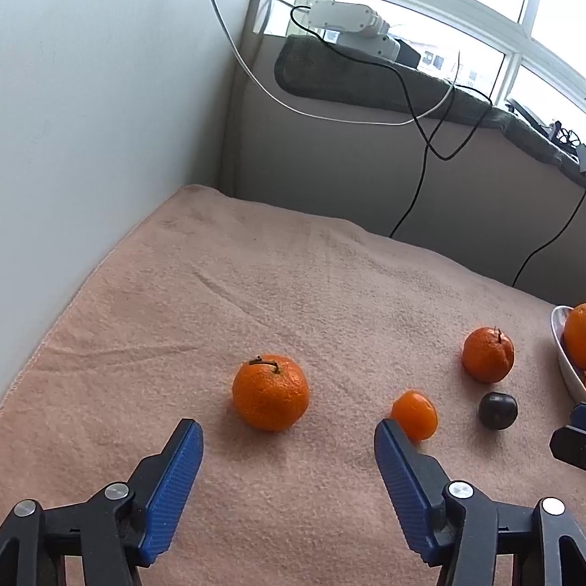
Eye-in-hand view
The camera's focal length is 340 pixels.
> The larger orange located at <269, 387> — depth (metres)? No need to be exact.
0.15 metres
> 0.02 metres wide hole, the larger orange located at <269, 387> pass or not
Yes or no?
no
